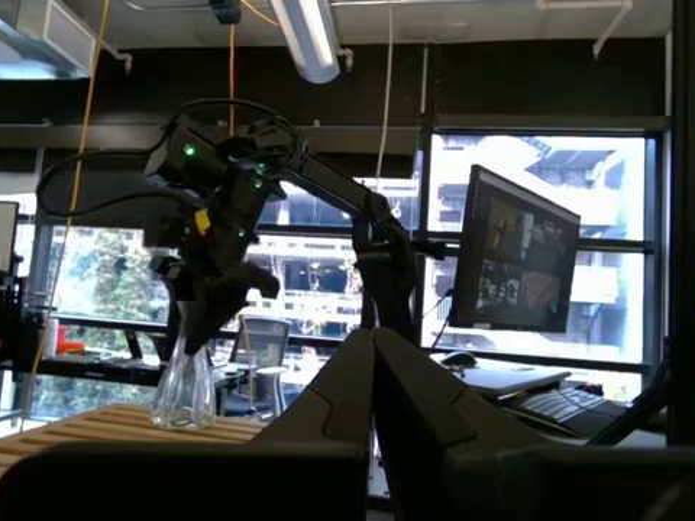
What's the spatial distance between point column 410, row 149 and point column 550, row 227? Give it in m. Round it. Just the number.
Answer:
2.1
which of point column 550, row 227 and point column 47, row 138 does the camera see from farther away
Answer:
point column 47, row 138
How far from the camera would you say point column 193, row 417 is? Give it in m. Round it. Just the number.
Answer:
0.5
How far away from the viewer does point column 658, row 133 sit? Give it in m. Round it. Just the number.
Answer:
3.2
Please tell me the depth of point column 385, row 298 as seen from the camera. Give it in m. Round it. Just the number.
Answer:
0.7
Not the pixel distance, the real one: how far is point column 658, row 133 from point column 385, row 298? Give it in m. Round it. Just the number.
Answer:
3.4
